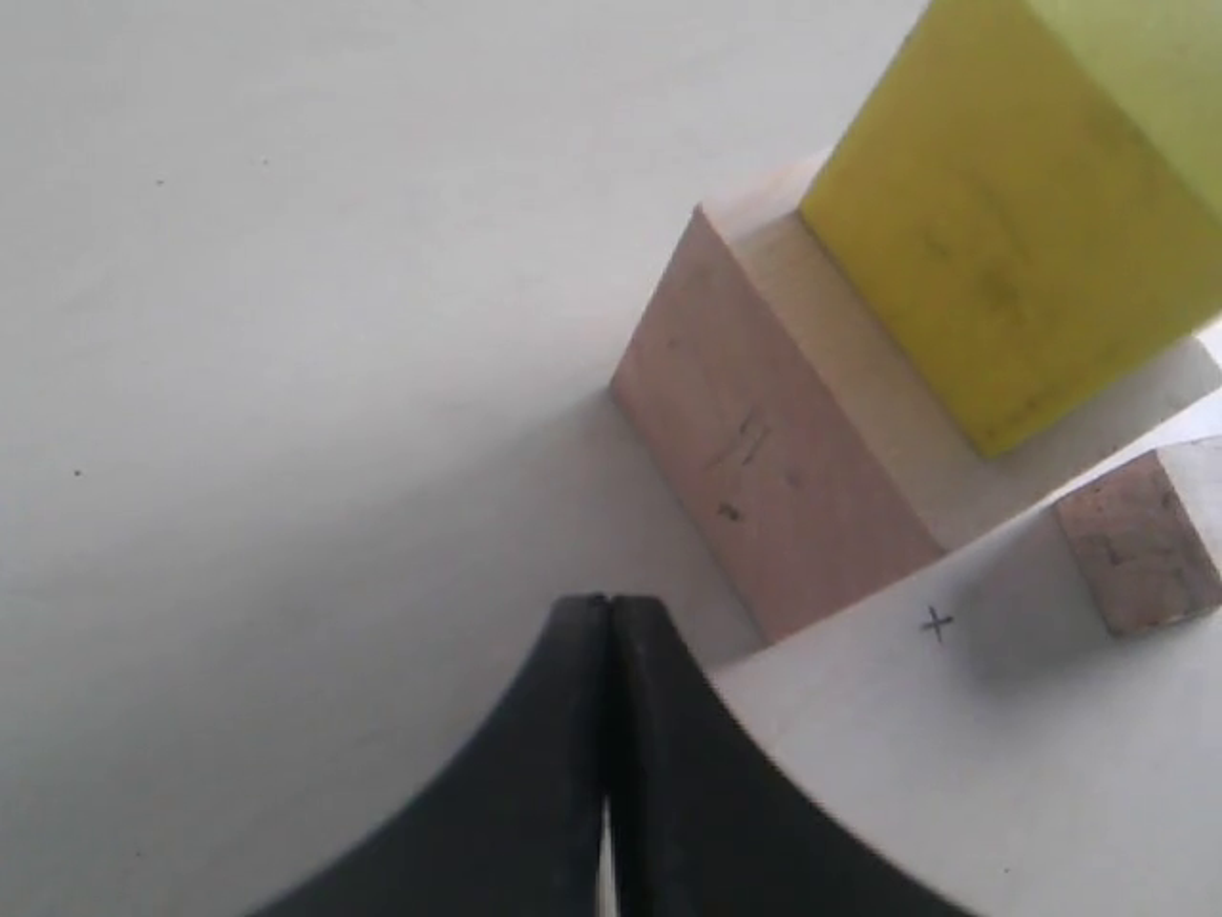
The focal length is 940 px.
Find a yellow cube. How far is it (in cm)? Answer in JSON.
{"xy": [1016, 201], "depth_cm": 13.0}
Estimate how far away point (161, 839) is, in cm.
18.3
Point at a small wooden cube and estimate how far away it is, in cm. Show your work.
Location: (1142, 526)
Edges: (1134, 460), (1180, 619)
Size in pixels = sqrt((1180 - 1134)**2 + (619 - 460)**2) = 166 px
Physical size ~ 4.0 cm
Distance = focal length * physical size / size in pixels = 940 * 4.0 / 166 = 22.7 cm
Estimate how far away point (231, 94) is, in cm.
25.9
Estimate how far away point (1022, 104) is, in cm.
12.5
